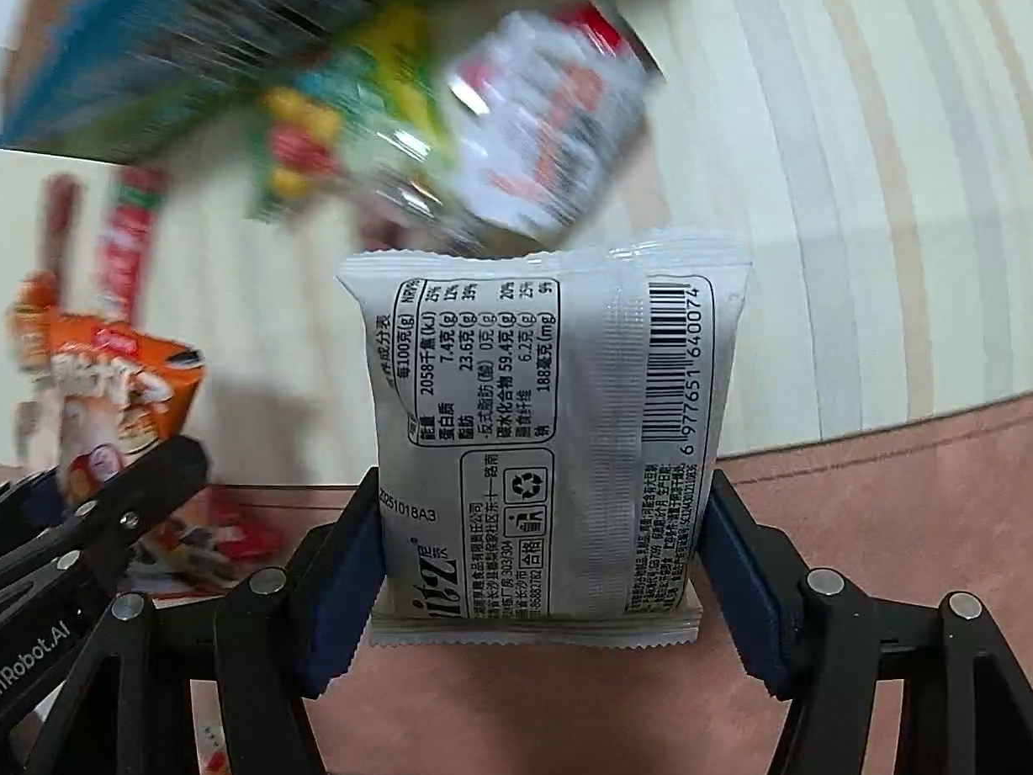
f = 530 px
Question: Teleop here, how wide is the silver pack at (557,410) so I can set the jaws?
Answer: 2.6 inches.

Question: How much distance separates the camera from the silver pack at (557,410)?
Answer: 3.7 inches.

